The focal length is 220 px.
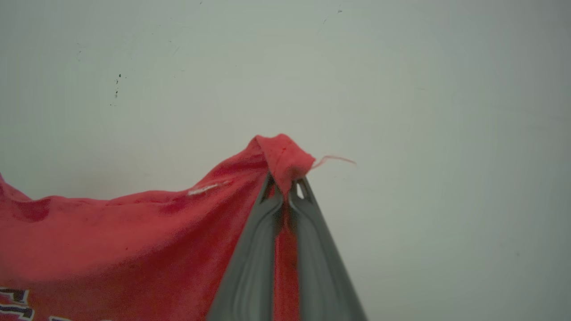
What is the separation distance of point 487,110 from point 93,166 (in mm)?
643

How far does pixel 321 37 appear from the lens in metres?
0.38

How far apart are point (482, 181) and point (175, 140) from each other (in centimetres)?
48.3

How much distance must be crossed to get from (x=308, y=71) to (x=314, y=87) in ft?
0.10

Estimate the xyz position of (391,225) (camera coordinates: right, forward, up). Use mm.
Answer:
(170, 340, -106)

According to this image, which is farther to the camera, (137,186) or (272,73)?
(272,73)

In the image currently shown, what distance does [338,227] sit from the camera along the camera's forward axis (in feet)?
1.03

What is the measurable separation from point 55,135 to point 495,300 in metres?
0.73

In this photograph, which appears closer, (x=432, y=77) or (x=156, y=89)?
(x=156, y=89)

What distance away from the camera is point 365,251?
32.0cm

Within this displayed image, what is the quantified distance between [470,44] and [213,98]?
44.6 centimetres

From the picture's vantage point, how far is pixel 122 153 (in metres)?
0.31

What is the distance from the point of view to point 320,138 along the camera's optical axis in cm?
33.7

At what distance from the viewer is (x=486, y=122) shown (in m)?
0.36

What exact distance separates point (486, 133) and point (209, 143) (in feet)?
1.47

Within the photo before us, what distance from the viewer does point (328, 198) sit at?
323 millimetres

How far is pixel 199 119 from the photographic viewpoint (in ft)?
0.99

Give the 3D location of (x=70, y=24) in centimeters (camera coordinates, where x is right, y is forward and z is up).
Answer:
(-36.1, 34.4, 22.5)

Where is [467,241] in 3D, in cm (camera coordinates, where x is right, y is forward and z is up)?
(28.9, 33.1, -13.2)

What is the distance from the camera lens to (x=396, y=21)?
14.90 inches
